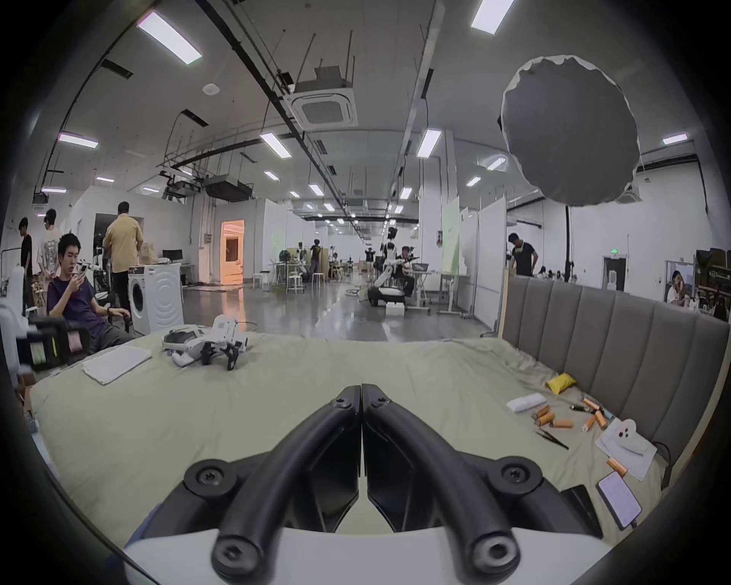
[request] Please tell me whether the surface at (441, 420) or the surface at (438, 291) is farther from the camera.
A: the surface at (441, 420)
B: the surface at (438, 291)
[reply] B
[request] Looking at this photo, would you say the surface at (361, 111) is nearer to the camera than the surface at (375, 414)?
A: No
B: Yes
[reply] A
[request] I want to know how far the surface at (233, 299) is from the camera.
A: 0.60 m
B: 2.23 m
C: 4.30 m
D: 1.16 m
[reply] C
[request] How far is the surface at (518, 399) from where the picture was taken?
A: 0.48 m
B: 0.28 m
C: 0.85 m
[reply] A
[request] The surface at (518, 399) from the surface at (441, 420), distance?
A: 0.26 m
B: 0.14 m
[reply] A
